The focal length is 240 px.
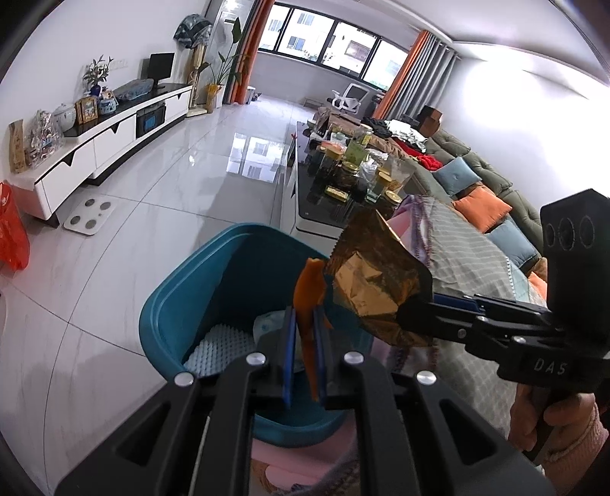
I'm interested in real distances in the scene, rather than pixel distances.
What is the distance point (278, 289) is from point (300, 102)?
4.503m

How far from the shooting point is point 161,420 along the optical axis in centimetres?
4.7

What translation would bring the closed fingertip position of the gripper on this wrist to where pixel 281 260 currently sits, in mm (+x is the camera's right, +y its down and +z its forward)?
(-29, -27, 150)

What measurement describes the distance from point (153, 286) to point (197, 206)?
22.50 inches

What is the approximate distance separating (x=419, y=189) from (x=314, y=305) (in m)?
1.949

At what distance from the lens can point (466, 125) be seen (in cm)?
222.4

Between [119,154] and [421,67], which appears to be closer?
[119,154]

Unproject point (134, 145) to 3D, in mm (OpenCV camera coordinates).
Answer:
(-1289, -813, 1262)

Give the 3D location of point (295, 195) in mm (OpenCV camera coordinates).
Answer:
(-43, -227, 898)

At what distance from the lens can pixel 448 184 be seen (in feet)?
6.072

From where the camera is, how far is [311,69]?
3.323 metres

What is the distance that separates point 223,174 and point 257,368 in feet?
5.423

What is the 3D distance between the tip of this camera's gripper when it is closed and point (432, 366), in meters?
0.100

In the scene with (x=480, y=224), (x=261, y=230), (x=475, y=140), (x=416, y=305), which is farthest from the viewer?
(x=475, y=140)

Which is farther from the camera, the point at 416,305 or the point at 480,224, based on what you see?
the point at 480,224

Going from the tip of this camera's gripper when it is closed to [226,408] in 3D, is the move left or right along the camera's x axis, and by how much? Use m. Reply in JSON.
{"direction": "left", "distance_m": 0.022}

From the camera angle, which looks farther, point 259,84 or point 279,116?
point 259,84

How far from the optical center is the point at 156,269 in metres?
0.853

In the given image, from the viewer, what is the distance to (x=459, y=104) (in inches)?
91.50

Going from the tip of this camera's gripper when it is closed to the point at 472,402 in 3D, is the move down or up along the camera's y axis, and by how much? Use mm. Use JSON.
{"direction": "down", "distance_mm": 81}

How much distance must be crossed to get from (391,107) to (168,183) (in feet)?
10.645

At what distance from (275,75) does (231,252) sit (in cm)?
450.6

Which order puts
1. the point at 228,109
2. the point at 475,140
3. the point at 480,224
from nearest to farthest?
1. the point at 480,224
2. the point at 475,140
3. the point at 228,109

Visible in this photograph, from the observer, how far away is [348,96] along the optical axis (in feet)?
10.703

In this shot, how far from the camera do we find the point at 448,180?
73.31 inches

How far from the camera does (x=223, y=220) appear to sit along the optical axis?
1202 mm

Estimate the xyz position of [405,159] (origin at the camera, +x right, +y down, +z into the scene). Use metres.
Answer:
(0.973, -0.934, 2.036)
